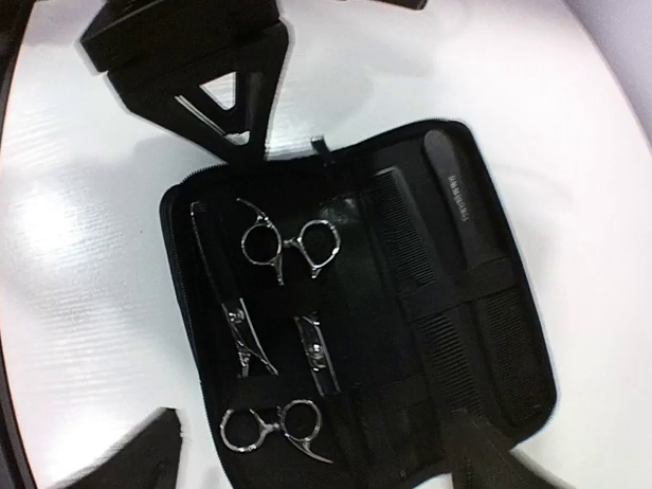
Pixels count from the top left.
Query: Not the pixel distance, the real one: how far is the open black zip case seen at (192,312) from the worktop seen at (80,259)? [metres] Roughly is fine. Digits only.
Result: 0.08
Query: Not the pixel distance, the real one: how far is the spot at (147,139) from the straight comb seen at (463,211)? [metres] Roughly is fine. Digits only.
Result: 0.21
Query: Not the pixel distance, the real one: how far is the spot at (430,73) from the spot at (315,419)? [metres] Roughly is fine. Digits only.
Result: 0.27
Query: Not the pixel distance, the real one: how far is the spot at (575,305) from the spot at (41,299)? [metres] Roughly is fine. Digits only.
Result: 0.39
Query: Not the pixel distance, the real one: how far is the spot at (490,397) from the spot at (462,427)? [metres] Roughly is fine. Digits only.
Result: 0.14
